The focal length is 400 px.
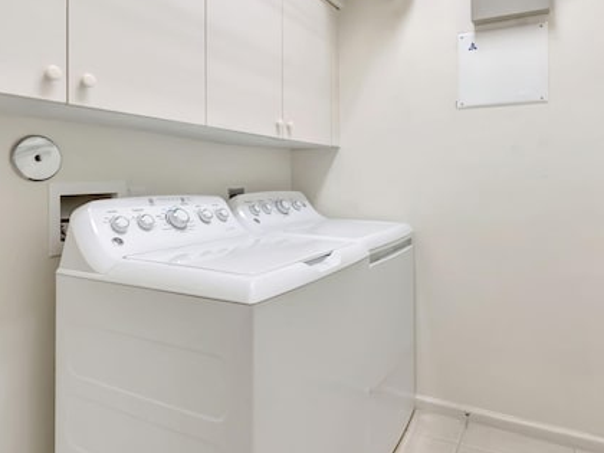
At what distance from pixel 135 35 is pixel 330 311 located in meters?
0.91

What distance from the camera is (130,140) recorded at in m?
1.47

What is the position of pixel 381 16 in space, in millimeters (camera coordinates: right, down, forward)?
(417, -1081, 1999)

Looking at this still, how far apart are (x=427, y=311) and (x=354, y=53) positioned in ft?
4.58

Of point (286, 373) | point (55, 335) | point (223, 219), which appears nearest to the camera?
point (286, 373)

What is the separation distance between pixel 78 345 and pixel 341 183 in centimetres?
143

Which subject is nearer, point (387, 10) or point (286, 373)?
point (286, 373)

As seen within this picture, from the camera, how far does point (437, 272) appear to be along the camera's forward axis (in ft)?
6.29

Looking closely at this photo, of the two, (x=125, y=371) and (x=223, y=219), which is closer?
(x=125, y=371)

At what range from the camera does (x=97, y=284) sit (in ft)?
3.52

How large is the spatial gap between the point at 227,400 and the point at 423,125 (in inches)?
61.7

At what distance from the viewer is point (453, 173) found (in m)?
1.85

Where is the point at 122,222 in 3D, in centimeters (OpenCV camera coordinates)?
(-50, -1, 119)

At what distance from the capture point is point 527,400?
174cm

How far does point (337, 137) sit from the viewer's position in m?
2.14

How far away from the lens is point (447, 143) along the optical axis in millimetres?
1857

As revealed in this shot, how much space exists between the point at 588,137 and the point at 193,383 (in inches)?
68.7

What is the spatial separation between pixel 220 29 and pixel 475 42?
1164 mm

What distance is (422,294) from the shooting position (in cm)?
196

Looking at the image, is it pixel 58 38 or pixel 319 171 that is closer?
pixel 58 38

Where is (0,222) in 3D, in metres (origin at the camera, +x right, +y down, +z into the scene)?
(-0.81, -0.01, 1.17)

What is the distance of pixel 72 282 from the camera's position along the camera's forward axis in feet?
3.71

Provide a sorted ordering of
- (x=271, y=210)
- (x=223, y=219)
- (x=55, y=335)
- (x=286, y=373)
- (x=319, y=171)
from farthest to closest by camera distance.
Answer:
1. (x=319, y=171)
2. (x=271, y=210)
3. (x=223, y=219)
4. (x=55, y=335)
5. (x=286, y=373)
